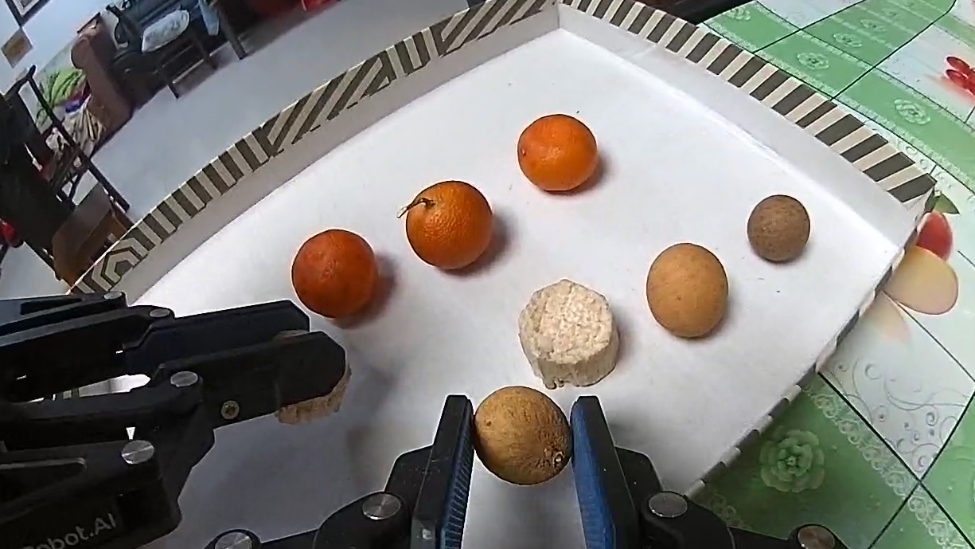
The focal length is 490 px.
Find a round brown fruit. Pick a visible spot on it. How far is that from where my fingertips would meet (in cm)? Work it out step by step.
Where the fingertips would meet: pixel (516, 424), depth ≈ 12.9 cm
Round brown fruit: pixel (523, 436), depth ≈ 10.9 cm
Forward = object depth − fingertip depth = 10.9 − 12.9 = -2.0 cm
Right of the fingertips ≈ 0.1 cm
Down from the fingertips ≈ -0.3 cm
Total distance = √(forward² + right² + down²) = √((-2.0)² + 0.1² + (-0.3)²) = 2.0 cm
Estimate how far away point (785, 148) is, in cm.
17.5
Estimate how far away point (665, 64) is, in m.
0.211
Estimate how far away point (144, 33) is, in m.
2.455
